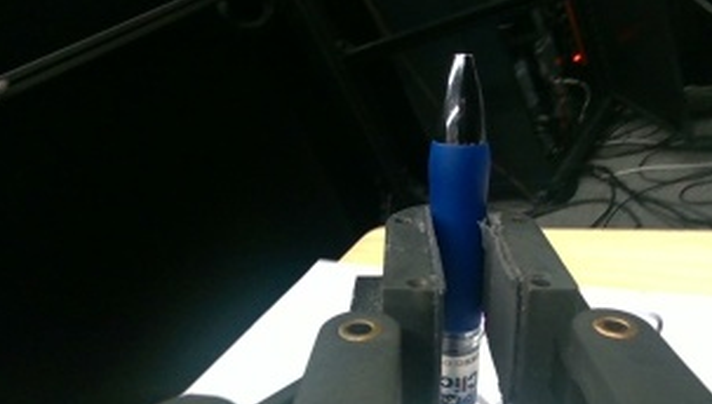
How far from the camera would you say the point at (217, 330) is? [metres] Use a full sentence.
By my estimate, the point at (217, 330) is 1.31 m from the camera.
In three-dimensional space, how far apart are the point at (217, 330) and the point at (149, 231)? [metres] Use a full sentence.
The point at (217, 330) and the point at (149, 231) sit about 0.30 m from each other.
Estimate depth: the point at (149, 231). [metres] Use a full sentence.
The camera is separated from the point at (149, 231) by 1.22 m.
Give the 3D distance separating the point at (179, 275) and the point at (243, 236). [metres] Use a full sentence.
Between the point at (179, 275) and the point at (243, 236), the distance is 0.19 m.
The point at (179, 275) and the point at (602, 17): how much farther off is the second one? [metres] Use a full sentence.
The distance from the camera to the point at (602, 17) exceeds that to the point at (179, 275) by 0.39 m.
the point at (106, 130) vs the point at (661, 97), which is further away
Use a full sentence.
Between the point at (661, 97) and the point at (106, 130), the one that lies farther from the camera is the point at (661, 97).
Estimate how far from the lens the point at (243, 236) is. [metres] Use a full sentence.
From the lens, the point at (243, 236) is about 1.39 m away.
